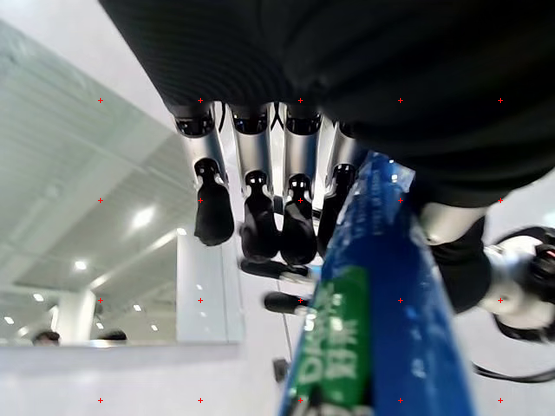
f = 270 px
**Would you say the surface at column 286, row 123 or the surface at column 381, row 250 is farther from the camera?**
the surface at column 286, row 123

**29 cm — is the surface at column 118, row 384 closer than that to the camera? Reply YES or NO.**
NO

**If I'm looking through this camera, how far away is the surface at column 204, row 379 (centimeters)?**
about 49.5 cm

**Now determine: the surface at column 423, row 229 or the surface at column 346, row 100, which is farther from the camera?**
the surface at column 423, row 229

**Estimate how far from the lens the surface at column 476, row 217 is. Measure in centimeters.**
about 8.9 cm

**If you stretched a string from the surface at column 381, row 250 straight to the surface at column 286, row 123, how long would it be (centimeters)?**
about 6.3 cm

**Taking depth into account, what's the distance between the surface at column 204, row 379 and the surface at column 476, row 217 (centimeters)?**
about 53.8 cm

